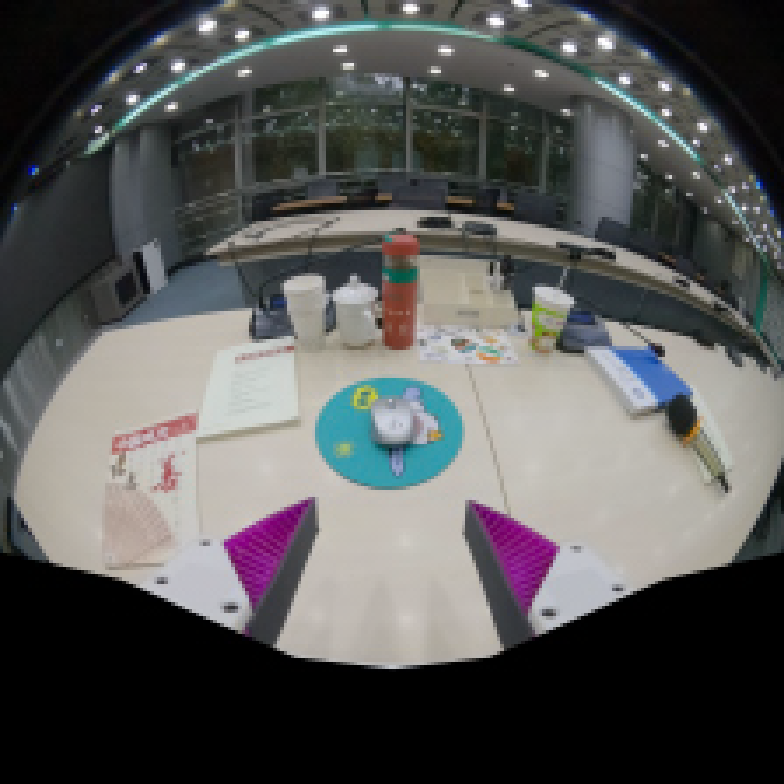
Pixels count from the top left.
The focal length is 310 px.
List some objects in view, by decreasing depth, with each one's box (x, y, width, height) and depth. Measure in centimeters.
1. beige box: [420, 270, 98, 59]; 69.0 cm
2. colorful sticker sheet: [416, 326, 102, 38]; 63.3 cm
3. white ceramic teapot: [332, 276, 46, 70]; 54.3 cm
4. white paper cup: [528, 287, 46, 67]; 53.2 cm
5. white paper cup: [284, 276, 45, 78]; 52.8 cm
6. white notepad: [196, 336, 102, 102]; 52.1 cm
7. blue white book: [584, 346, 109, 70]; 51.8 cm
8. red thermos bottle: [382, 234, 38, 116]; 48.9 cm
9. round teal mouse pad: [315, 378, 147, 112]; 44.4 cm
10. silver computer mouse: [371, 396, 42, 52]; 42.7 cm

